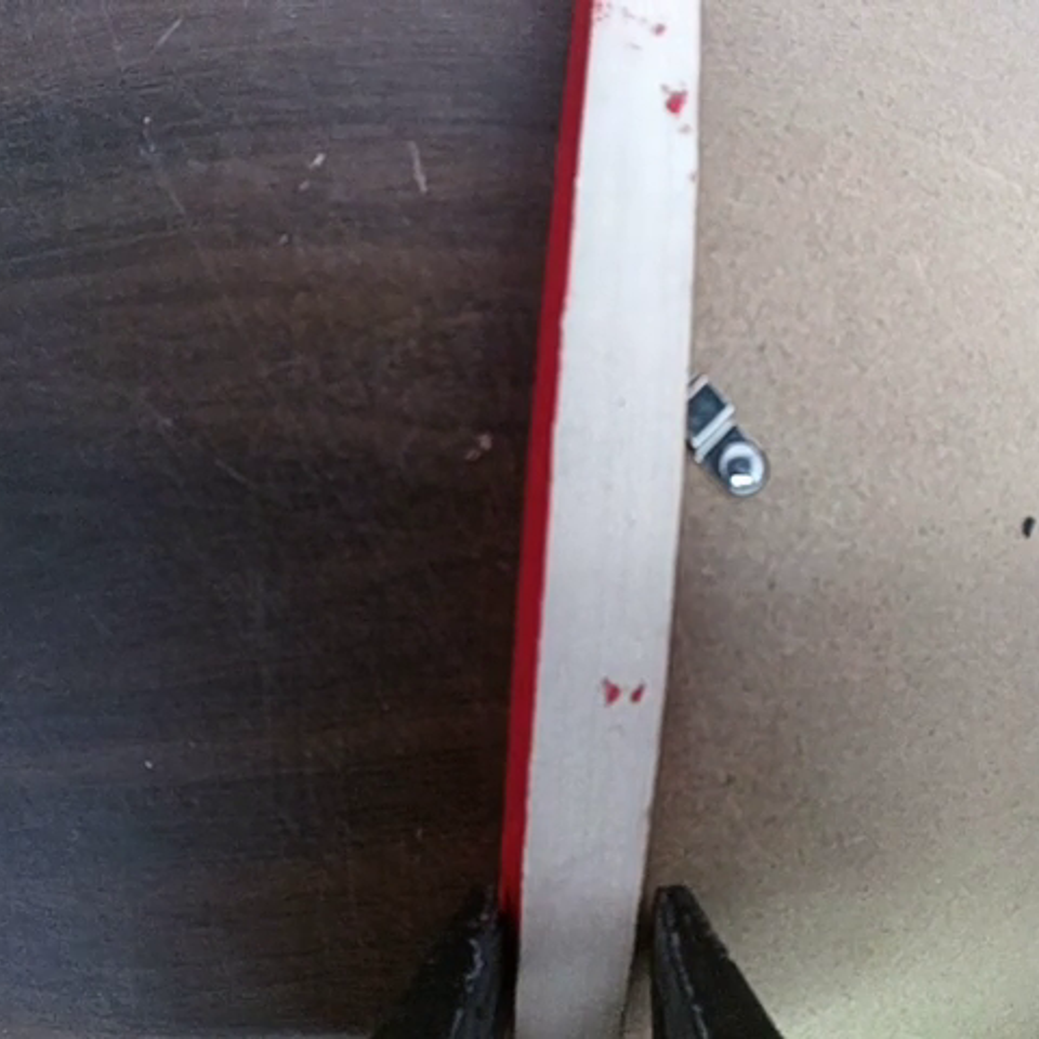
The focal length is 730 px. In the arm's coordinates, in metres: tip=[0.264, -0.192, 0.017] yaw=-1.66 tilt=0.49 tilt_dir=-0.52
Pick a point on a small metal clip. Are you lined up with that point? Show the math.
Small metal clip: at (719, 444)
Going straight down, the gripper lands at: (579, 919)
Gap right in the picture ~ 0.017 m
Gap up in the picture ~ 0.066 m
Picture right, in the arm's axes = (cos(yaw), sin(yaw)) = (cos(-1.66), sin(-1.66)) = (-0.089, -0.996)
Picture up, in the arm's axes = (-sin(yaw), cos(yaw)) = (0.996, -0.089)
Move = gap right * picture right + gap up * picture up = 0.017 * (-0.089, -0.996) + 0.066 * (0.996, -0.089) = (0.064, -0.023) m
Target = tip + move = (0.264, -0.192) + (0.064, -0.023) = (0.328, -0.215) m
Distance to move = sqrt(0.064**2 + (-0.023)**2) = 0.068 m
Lined up (within 0.02 m)? 0.068 >= 0.02, so no
